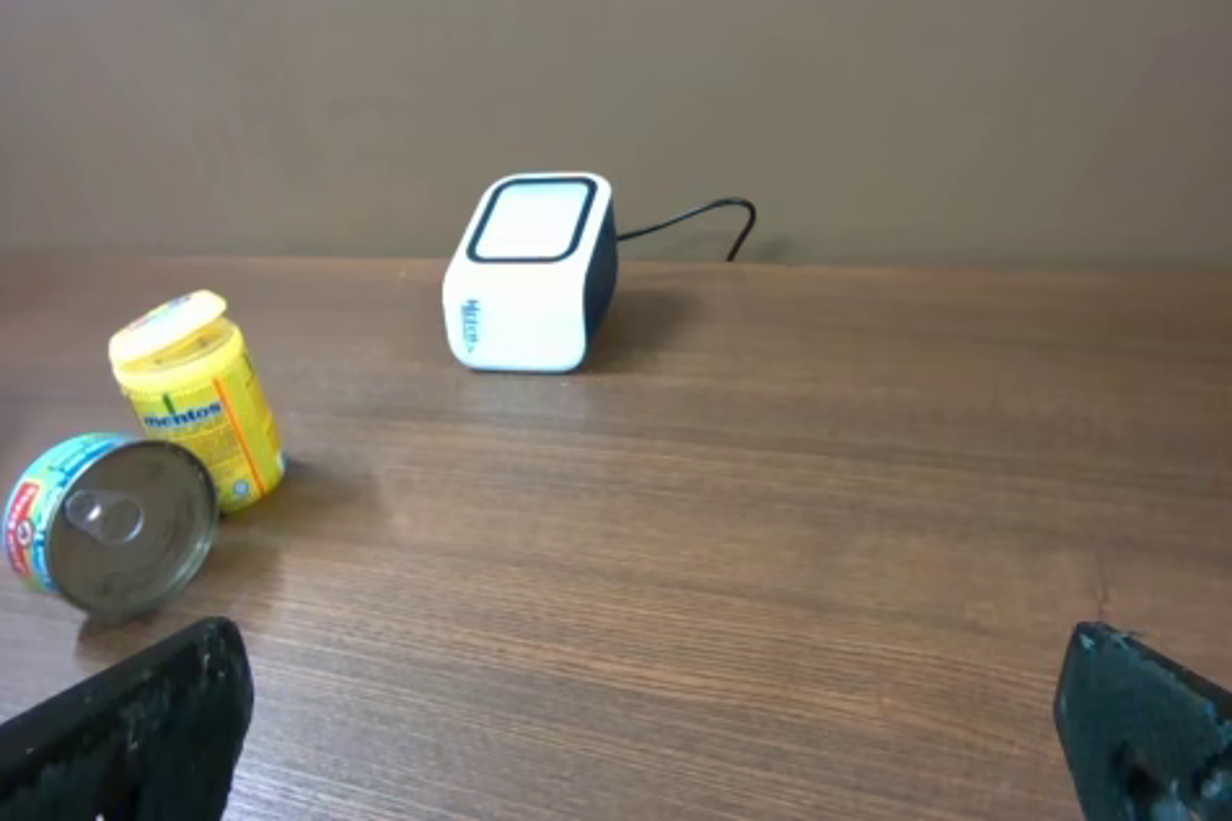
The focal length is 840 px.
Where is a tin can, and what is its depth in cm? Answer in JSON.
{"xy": [112, 514], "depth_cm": 34.0}
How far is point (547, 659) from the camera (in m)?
0.319
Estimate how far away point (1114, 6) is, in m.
0.504
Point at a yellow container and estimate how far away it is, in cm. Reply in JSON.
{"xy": [182, 366], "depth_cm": 38.2}
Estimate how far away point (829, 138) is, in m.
0.587
